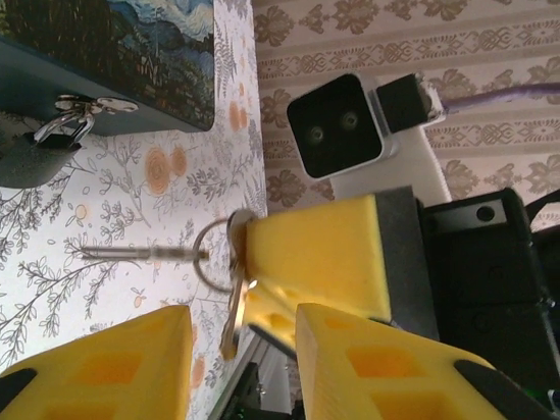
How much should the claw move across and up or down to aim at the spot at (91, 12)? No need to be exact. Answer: left: 5 centimetres; up: 6 centimetres
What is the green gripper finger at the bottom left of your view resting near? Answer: The gripper finger at the bottom left is yellow, not green, and it is near a surface with a botanical print.
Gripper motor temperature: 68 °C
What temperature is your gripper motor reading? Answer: 68 °C
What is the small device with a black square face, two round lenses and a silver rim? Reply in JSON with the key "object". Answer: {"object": "camera"}
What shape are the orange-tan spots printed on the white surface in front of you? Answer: They are roughly round.
